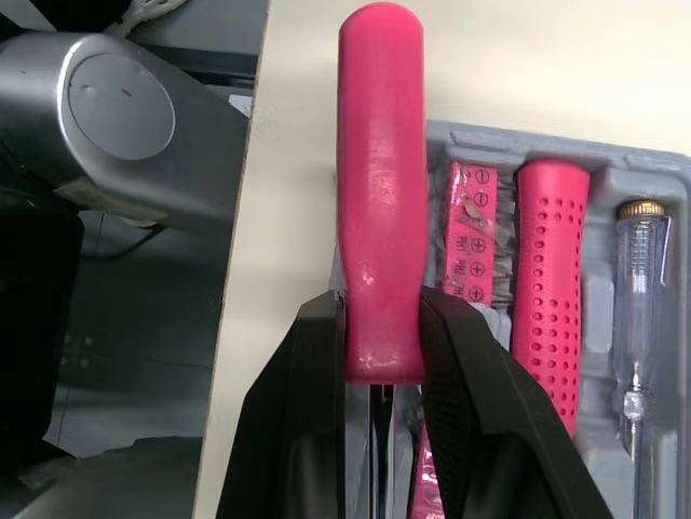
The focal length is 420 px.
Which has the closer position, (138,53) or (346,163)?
(346,163)

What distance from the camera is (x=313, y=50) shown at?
0.540ft

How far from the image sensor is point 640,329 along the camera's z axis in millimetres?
134

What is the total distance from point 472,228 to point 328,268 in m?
0.05

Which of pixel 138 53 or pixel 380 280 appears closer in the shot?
pixel 380 280

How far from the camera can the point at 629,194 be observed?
0.445 feet

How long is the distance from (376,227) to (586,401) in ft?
0.35

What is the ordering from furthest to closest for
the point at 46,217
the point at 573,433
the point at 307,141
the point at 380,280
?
the point at 46,217 → the point at 307,141 → the point at 573,433 → the point at 380,280

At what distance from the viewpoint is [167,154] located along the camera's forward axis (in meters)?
0.24

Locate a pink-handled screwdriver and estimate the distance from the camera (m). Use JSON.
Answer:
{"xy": [373, 194], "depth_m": 0.090}

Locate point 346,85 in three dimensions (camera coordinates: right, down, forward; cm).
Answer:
(0.0, -4.0, 9.5)

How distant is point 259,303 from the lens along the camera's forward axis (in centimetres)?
14.9

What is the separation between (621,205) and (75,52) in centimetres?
24.7

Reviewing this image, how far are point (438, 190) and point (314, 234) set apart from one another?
0.152 feet

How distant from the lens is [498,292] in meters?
0.14

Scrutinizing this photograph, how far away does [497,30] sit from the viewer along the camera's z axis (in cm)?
16.9

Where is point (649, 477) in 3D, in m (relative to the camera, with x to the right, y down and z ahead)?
(0.091, 0.064, 0.126)

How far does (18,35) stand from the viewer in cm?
22.0
